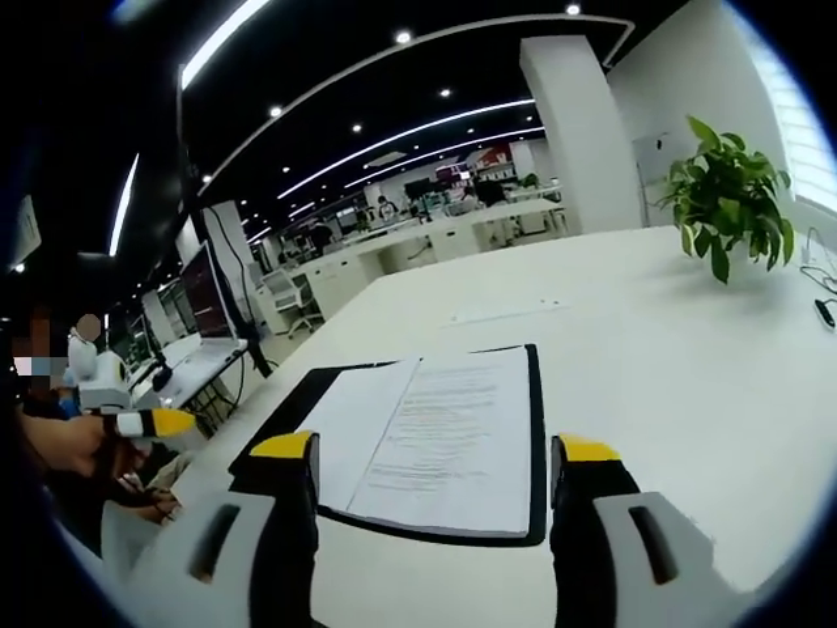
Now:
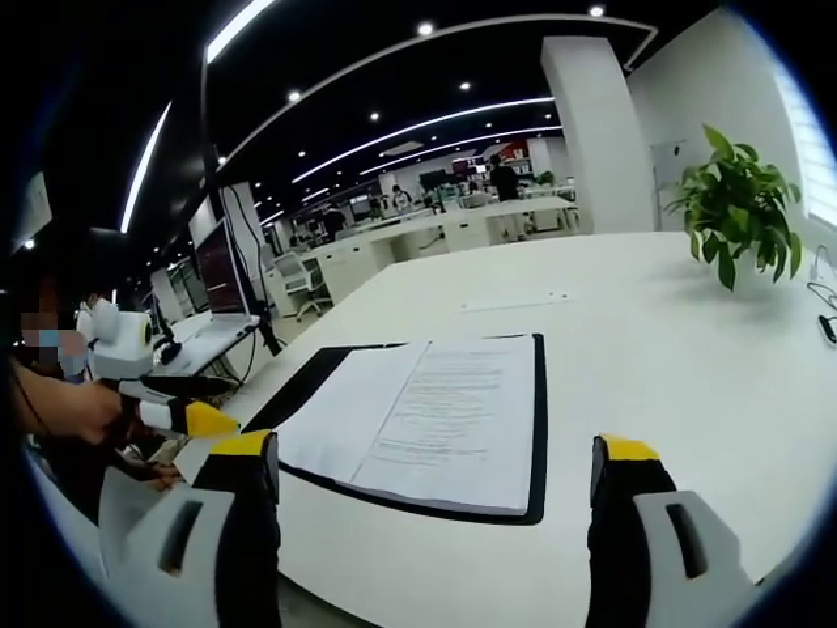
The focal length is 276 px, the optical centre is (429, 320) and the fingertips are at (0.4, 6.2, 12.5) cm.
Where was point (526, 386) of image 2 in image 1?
[521, 401]
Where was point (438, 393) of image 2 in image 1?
[432, 413]
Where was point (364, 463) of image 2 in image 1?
[358, 491]
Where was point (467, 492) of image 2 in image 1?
[465, 516]
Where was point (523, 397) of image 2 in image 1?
[519, 412]
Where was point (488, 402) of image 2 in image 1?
[484, 420]
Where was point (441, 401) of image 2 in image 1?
[435, 421]
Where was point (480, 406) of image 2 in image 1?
[476, 425]
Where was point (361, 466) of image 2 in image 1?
[356, 494]
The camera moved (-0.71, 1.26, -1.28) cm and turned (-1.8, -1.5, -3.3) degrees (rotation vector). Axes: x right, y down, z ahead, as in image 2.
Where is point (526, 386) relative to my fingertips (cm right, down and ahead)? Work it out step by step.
Match in image 1: (521, 401)
Lens distortion: too large to triangulate
Depth by eye: about 33.2 cm
Right of the camera: about 12.4 cm
Down from the camera: about 8.4 cm
From the fingertips = (right, down, depth) - fingertips = (12.4, 8.4, 33.2) - (0.4, 6.2, 12.5) = (12.0, 2.2, 20.7) cm
Would the fingertips close on that exact spot? no
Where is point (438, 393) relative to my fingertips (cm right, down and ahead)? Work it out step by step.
Match in image 1: (432, 413)
Lens distortion: too large to triangulate
Depth by eye: about 36.8 cm
Right of the camera: about 1.3 cm
Down from the camera: about 9.9 cm
From the fingertips = (right, down, depth) - fingertips = (1.3, 9.9, 36.8) - (0.4, 6.2, 12.5) = (0.9, 3.7, 24.3) cm
Would the fingertips close on that exact spot? no
